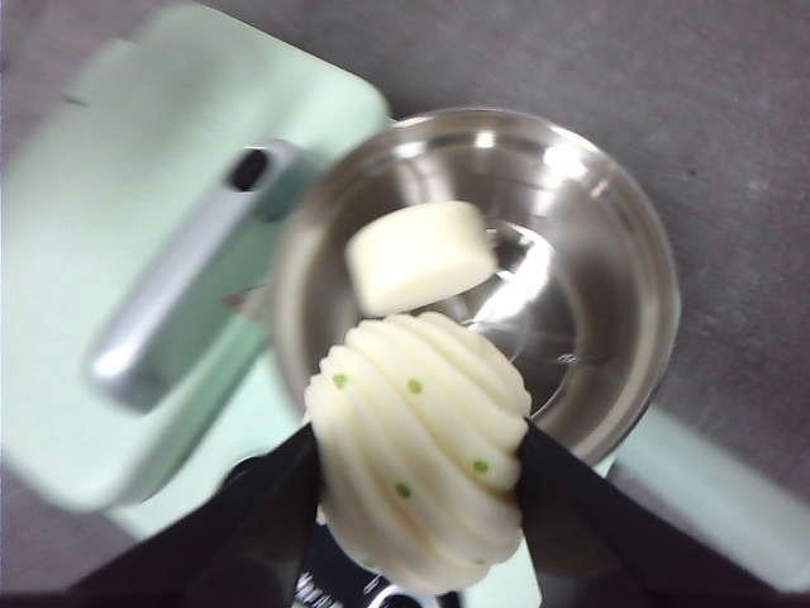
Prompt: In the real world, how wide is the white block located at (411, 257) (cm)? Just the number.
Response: 4.1

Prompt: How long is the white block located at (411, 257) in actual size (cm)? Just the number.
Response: 6.3

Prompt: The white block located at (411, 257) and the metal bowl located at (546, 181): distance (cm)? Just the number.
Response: 6.4

